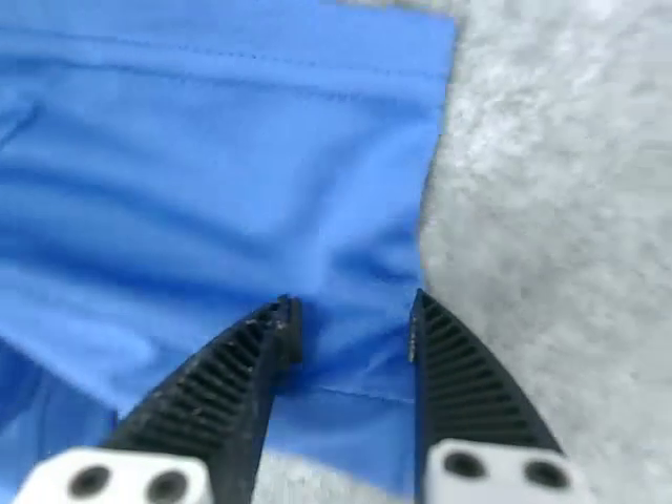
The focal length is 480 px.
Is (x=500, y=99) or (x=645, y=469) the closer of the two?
(x=500, y=99)

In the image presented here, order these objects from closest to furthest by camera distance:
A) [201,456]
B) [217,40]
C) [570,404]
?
[201,456]
[217,40]
[570,404]

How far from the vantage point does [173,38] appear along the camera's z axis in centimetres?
10.3

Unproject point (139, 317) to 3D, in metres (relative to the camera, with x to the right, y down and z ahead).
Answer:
(-0.051, 0.019, 0.128)

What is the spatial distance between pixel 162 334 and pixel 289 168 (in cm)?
5.7

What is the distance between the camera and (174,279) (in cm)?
12.8

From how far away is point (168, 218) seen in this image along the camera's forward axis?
0.122 m

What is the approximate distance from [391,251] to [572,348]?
0.065 meters

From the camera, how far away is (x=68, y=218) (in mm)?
123

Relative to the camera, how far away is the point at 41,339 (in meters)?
0.127

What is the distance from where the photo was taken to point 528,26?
0.100 meters

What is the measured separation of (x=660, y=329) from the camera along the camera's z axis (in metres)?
0.136

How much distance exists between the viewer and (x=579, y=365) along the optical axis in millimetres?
143

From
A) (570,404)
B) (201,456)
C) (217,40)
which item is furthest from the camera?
(570,404)

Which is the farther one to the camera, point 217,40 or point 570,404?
point 570,404

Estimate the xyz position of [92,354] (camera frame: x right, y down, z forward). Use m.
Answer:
(-0.063, 0.029, 0.128)

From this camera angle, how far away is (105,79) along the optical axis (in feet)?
0.357

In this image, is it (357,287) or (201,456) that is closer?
(201,456)

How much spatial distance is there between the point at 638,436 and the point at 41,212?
191mm

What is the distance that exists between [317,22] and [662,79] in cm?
7.6

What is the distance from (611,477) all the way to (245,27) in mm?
184

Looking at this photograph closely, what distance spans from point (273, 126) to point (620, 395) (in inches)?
5.17

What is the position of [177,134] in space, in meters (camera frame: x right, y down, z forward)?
(-0.036, -0.026, 0.113)
